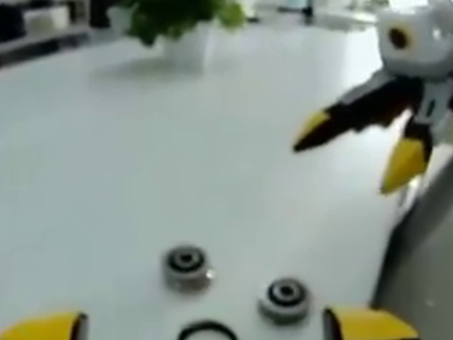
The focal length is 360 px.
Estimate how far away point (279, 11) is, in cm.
207.6
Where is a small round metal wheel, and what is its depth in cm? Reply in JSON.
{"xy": [286, 298], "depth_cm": 25.2}
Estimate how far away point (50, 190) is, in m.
0.428
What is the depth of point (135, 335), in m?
0.243
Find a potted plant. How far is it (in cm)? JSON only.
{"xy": [176, 2], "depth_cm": 86.5}
